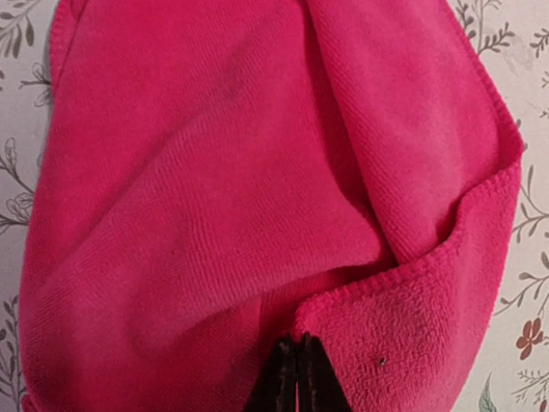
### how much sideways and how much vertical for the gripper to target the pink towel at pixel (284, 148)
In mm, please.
Left: 4 mm; up: 47 mm

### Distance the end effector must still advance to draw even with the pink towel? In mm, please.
Approximately 38 mm

